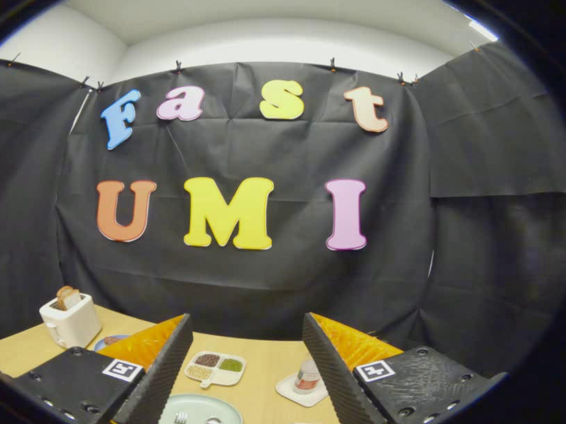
Relative to the camera, the divided dish at 215,369 sits at a depth of 43 cm.
The camera's distance to pixel 395,241 comes out to 83 cm.
The range from the camera to pixel 168,124 is 84 cm.
The actual distance between pixel 138,342 and the divided dish at 215,369 is close to 55 cm.
Pixel 139,264 lies at a distance from pixel 156,223 of about 22 cm.
